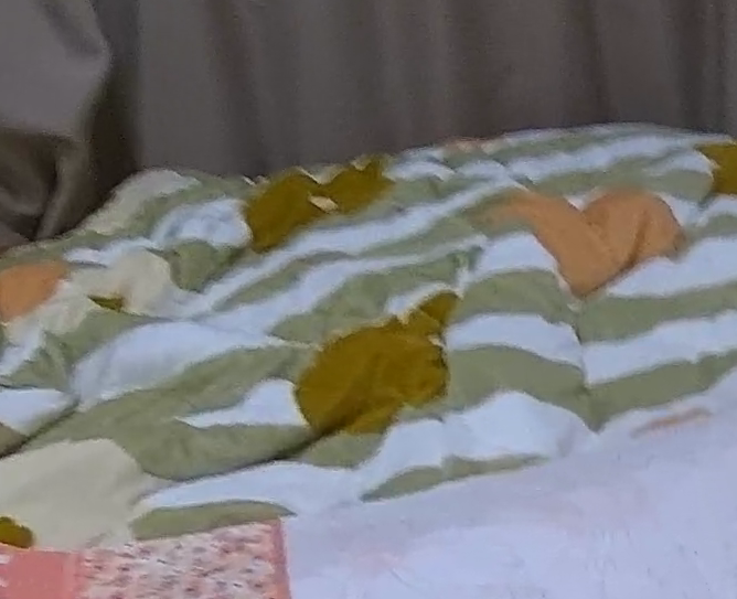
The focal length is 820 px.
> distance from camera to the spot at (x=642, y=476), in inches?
About 14.6 inches.
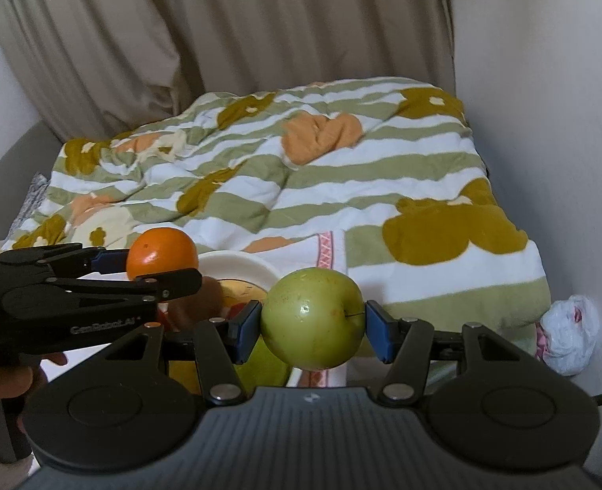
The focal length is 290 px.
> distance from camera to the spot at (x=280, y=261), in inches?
About 12.7 inches.
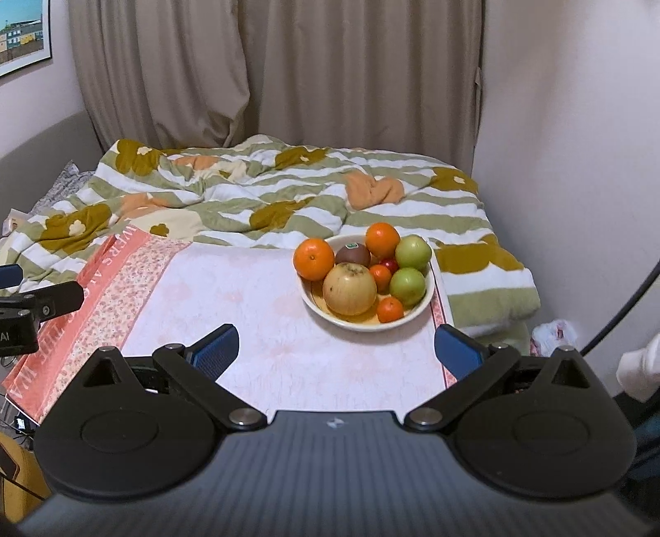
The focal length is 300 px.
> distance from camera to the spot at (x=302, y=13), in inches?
About 42.9 inches.
